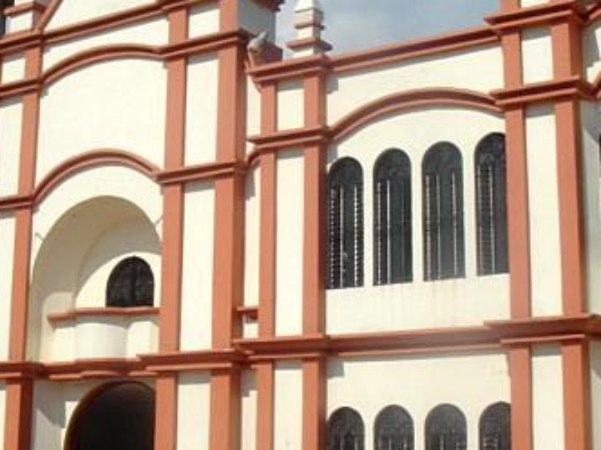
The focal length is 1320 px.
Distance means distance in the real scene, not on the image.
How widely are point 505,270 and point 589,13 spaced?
3438 mm

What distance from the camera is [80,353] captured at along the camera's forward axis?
21273mm

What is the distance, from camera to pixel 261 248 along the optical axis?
1890cm

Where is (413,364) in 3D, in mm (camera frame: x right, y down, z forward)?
(1487, 1833, 17495)

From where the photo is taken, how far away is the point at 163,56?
68.6ft

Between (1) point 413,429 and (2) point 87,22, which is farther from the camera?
(2) point 87,22

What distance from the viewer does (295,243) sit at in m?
18.7

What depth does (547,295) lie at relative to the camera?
16285mm

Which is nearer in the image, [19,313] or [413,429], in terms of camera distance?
[413,429]

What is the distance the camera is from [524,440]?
1603 cm

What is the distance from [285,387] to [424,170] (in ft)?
11.8

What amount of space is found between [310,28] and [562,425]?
22.7 ft

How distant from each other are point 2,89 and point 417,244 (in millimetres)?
8916

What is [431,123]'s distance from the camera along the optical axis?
18.0 m

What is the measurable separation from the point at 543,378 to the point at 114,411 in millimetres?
9590

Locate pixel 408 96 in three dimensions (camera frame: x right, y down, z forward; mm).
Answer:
(1476, -1765, 18098)

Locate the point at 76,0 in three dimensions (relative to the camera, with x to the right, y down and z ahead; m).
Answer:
(-3.86, -3.87, 22.51)

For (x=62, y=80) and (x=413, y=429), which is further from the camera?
(x=62, y=80)

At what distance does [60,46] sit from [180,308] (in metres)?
5.59

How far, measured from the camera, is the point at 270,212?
18.9m

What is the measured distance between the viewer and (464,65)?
58.4 ft
